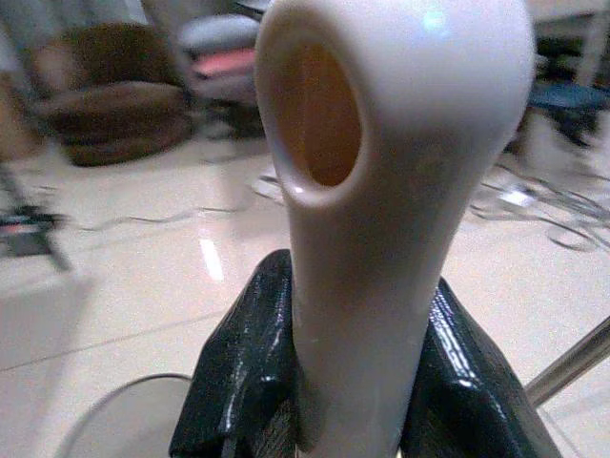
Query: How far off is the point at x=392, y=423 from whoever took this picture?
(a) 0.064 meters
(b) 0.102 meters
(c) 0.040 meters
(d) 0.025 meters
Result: a
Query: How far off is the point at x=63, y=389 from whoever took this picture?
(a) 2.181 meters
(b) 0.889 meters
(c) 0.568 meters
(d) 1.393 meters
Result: b
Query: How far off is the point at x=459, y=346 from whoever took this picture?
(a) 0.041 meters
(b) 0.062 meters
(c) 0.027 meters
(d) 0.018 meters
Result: b
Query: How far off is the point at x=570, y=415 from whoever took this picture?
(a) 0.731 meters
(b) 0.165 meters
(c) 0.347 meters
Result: a
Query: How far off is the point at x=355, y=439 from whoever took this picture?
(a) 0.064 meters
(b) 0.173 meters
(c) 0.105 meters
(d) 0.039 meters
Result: a
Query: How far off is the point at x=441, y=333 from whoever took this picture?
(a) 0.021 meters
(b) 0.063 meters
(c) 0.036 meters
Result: b
